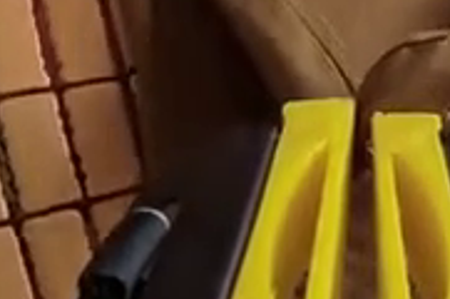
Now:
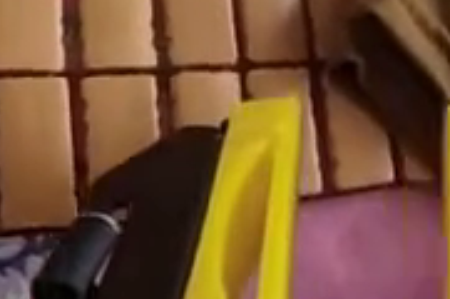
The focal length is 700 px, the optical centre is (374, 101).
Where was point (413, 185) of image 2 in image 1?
out of view
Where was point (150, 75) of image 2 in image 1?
out of view
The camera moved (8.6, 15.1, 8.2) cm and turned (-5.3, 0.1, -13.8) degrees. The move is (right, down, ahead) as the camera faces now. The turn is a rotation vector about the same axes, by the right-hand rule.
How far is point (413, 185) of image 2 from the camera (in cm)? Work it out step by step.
Match in image 1: out of view, so can't triangulate
Estimated depth ≈ 23.6 cm
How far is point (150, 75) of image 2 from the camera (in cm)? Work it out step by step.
Match in image 1: out of view, so can't triangulate
Estimated depth ≈ 19.1 cm
